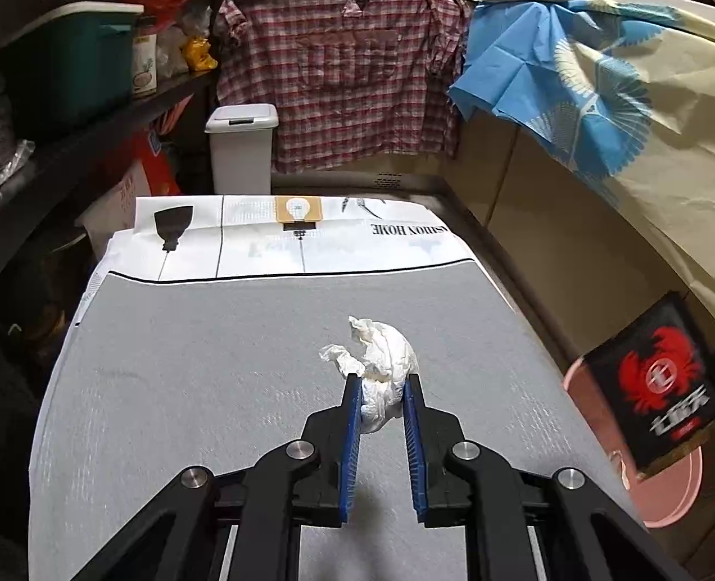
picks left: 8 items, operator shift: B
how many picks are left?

8 items

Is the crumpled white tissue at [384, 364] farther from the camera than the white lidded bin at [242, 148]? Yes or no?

No.

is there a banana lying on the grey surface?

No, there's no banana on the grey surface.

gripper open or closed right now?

closed, gripping something

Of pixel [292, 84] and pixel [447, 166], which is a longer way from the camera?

pixel [447, 166]

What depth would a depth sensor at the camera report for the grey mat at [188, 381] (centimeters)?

24.8

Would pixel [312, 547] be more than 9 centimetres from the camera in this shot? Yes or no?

Yes.

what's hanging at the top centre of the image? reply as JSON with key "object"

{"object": "red plaid shirt"}

